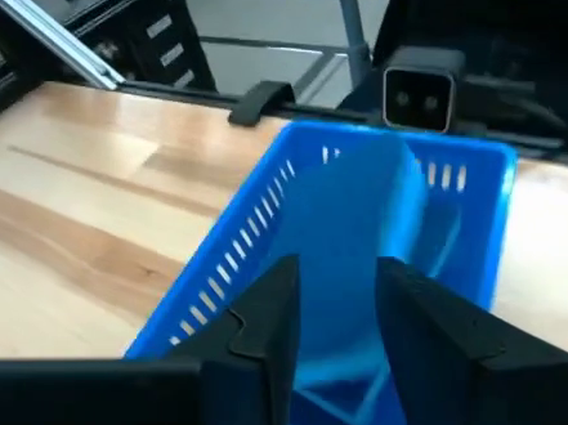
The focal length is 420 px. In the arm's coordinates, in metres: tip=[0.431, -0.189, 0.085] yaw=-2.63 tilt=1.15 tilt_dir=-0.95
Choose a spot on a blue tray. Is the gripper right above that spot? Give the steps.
Blue tray: at (469, 166)
Spot straight below the gripper: (388, 407)
Offset right in the picture ~ 0.055 m
Offset up in the picture ~ 0.082 m
Picture right, in the arm's axes = (cos(yaw), sin(yaw)) = (cos(-2.63), sin(-2.63)) = (-0.872, -0.490)
Picture up, in the arm's axes = (-sin(yaw), cos(yaw)) = (0.490, -0.872)
Move = offset right * picture right + offset up * picture up = 0.055 * (-0.872, -0.490) + 0.082 * (0.490, -0.872) = (-0.008, -0.098) m
Goal = tip + move = (0.431, -0.189) + (-0.008, -0.098) = (0.423, -0.287) m
Distance to move = sqrt((-0.008)**2 + (-0.098)**2) = 0.098 m
Lined up (within 0.02 m)? 0.098 >= 0.02, so no
